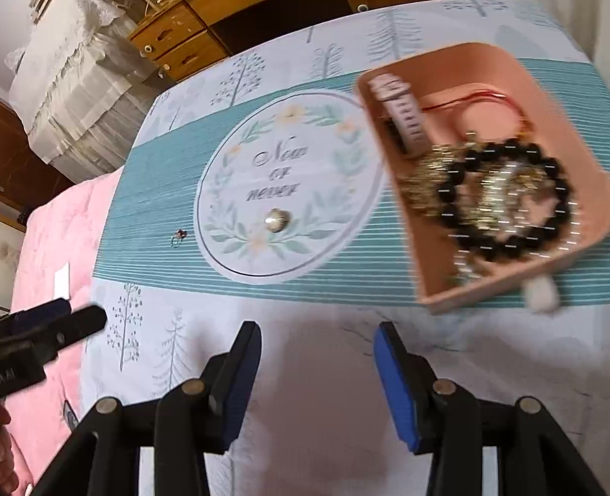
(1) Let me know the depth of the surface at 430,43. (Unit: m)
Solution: Depth: 0.243 meters.
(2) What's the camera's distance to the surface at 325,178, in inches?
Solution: It's about 9.5 inches away.
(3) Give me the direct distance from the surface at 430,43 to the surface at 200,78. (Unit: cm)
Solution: About 36.1 centimeters.
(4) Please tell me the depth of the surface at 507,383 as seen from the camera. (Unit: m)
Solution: About 0.137 meters from the camera.
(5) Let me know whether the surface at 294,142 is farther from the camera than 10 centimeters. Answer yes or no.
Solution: Yes.
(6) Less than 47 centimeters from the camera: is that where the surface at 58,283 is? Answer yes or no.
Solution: No.
